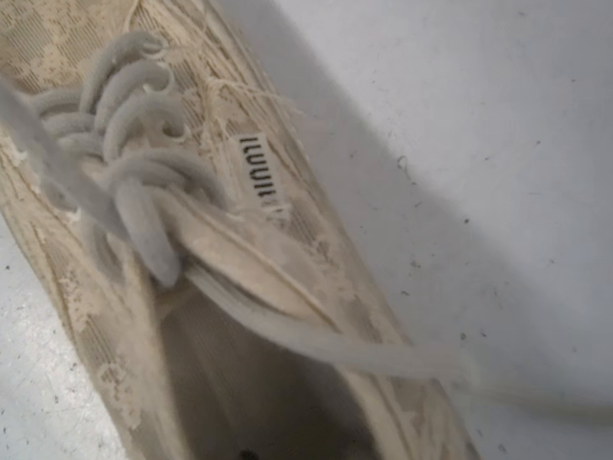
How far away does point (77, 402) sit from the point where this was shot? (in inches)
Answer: 5.6 inches.
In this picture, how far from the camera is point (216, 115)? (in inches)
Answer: Roughly 4.8 inches.
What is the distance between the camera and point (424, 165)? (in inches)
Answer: Depth: 6.3 inches.
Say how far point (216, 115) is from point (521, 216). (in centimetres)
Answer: Roughly 10.4 centimetres in a straight line.
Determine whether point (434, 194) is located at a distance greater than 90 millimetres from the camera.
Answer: Yep.
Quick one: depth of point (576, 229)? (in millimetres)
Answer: 158 millimetres from the camera.
